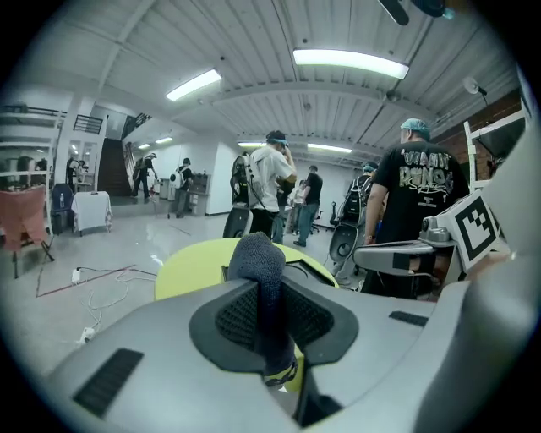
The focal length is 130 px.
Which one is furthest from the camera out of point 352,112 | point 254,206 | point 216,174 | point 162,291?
point 216,174

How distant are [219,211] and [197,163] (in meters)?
1.808

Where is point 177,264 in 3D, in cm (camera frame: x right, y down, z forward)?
(-32.0, 17.9, 37.7)

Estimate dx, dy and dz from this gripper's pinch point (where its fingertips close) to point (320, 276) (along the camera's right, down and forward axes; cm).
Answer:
(13.6, 12.1, 21.1)

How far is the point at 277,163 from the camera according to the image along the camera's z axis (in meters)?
1.212

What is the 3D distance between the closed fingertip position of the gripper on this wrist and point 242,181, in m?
1.300

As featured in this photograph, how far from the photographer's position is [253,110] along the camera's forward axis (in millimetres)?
2684

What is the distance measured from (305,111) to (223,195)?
11.736ft

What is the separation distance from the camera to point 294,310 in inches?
3.18

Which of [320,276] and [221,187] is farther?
[221,187]

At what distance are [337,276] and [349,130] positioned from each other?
349.7cm

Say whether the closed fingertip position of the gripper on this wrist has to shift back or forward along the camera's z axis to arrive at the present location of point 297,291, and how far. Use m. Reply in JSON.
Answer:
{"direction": "back", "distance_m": 0.030}

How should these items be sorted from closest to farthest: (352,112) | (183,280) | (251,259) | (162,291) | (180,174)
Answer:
(251,259), (162,291), (183,280), (352,112), (180,174)

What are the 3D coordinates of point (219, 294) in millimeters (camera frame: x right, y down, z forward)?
(-31, 51, 70)

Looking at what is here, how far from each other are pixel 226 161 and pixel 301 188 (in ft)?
8.856

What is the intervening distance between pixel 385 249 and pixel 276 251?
13.8cm

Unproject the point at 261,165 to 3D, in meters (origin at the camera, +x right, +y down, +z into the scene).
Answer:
(-0.071, -0.485, 1.250)

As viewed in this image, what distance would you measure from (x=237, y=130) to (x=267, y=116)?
4.380 feet

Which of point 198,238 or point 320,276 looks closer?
point 320,276

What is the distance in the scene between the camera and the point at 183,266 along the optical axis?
375 millimetres

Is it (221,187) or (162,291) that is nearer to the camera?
(162,291)

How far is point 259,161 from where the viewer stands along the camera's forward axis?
4.130 ft

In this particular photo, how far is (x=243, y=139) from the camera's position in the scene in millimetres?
4157

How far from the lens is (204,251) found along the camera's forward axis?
20.25 inches

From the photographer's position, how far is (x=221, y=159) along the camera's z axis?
3970 mm

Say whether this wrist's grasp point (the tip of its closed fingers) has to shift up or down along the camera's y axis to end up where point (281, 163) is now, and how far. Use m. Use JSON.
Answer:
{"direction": "up", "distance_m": 0.539}

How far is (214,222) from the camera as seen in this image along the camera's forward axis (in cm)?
344.6
